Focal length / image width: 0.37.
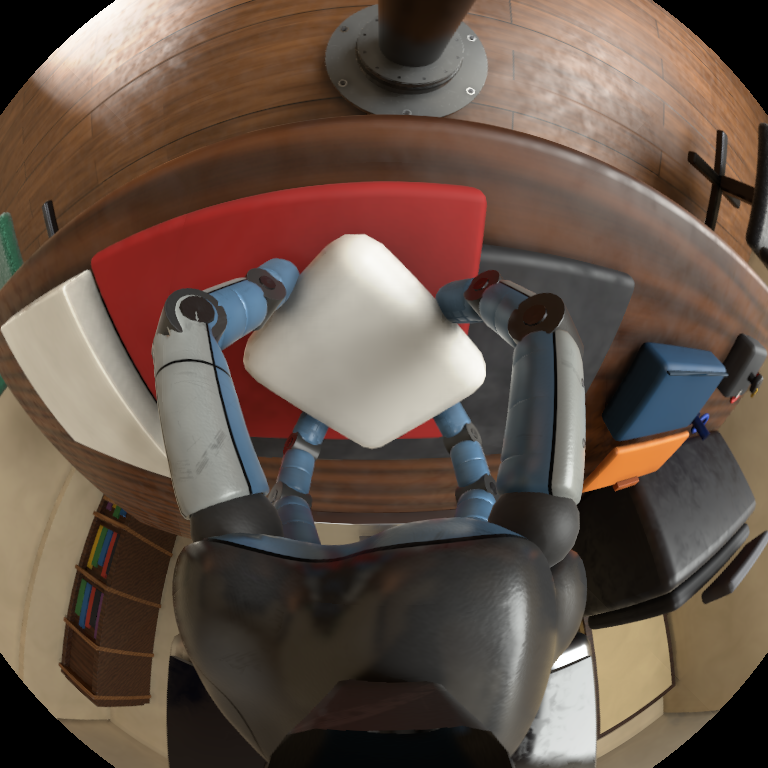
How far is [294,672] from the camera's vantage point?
0.070 ft

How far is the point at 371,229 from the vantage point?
128mm

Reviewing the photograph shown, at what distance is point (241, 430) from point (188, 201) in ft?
0.673

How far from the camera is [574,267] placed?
16.4 cm

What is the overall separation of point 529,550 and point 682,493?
63.8 cm

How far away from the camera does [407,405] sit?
0.135m

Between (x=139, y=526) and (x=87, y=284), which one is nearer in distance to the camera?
(x=87, y=284)

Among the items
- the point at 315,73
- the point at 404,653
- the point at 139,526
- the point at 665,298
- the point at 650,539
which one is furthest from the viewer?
the point at 139,526

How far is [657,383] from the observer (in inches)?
8.03

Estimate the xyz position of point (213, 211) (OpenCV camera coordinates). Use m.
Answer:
(-0.093, -0.094, 0.114)

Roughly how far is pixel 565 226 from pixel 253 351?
8.93 inches

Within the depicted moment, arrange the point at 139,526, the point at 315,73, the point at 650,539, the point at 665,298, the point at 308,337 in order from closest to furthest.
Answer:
the point at 308,337 → the point at 665,298 → the point at 650,539 → the point at 315,73 → the point at 139,526

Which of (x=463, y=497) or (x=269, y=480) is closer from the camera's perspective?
(x=463, y=497)

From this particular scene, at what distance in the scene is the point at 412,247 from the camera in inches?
5.30

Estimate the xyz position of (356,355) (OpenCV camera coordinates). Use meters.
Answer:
(-0.011, -0.012, 0.114)

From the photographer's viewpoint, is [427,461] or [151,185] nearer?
[151,185]

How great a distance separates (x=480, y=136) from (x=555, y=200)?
7.1 centimetres

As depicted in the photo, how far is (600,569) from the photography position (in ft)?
1.188

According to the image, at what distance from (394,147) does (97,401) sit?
37.1 centimetres

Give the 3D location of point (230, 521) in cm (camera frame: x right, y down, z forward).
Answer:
(-2.6, 2.3, 3.9)

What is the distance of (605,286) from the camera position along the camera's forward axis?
168 millimetres

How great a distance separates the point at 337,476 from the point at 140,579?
102.13 inches

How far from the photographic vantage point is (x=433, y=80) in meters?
0.418
